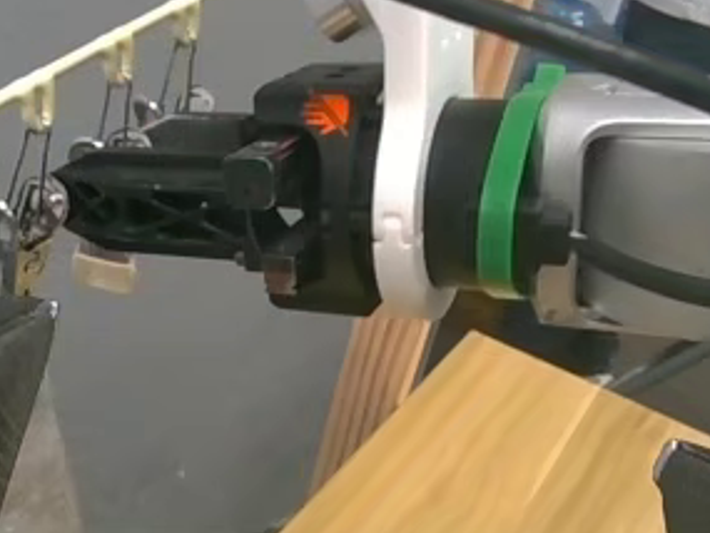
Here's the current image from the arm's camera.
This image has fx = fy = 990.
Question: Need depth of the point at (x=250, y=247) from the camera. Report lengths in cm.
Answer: 24.5cm.

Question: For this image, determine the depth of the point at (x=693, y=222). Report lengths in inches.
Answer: 8.9in.

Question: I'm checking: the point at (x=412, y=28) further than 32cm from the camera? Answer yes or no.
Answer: No.

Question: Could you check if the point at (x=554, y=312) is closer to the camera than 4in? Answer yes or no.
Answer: No.

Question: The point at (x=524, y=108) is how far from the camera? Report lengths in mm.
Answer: 232mm.

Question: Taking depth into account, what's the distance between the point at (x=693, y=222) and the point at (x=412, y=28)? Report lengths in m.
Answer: 0.077m.

